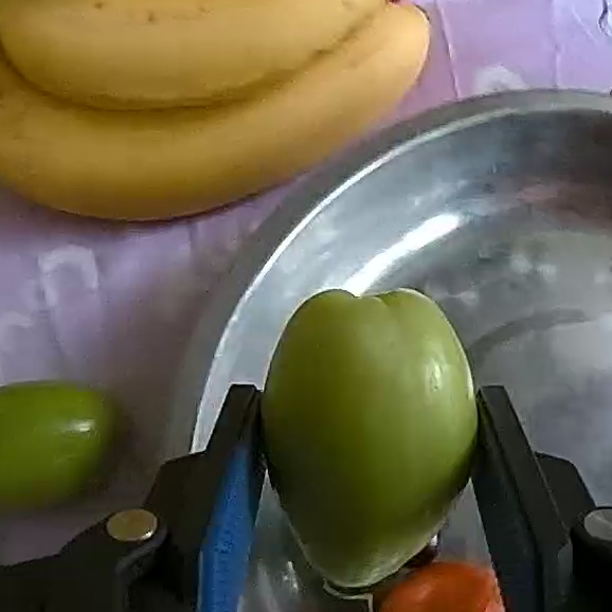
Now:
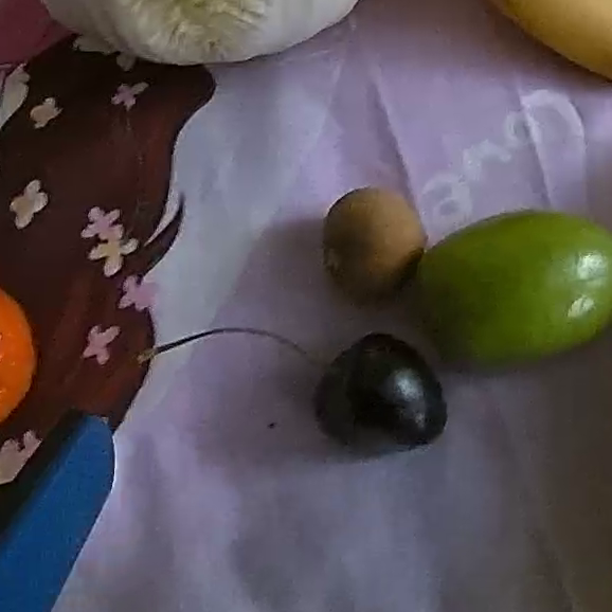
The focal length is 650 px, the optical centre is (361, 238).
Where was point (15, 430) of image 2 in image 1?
out of view
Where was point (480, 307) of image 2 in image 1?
out of view
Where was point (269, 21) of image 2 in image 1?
out of view
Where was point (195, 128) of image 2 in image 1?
out of view
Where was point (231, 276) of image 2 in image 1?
out of view
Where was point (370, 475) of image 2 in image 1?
out of view
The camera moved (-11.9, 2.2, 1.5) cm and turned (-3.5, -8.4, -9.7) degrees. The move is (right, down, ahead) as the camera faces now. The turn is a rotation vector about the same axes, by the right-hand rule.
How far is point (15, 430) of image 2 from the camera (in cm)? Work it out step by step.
Same point in image 1: out of view, so can't triangulate
Depth: about 15.5 cm
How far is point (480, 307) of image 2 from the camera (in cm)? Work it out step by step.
Same point in image 1: out of view, so can't triangulate
Depth: about 14.3 cm
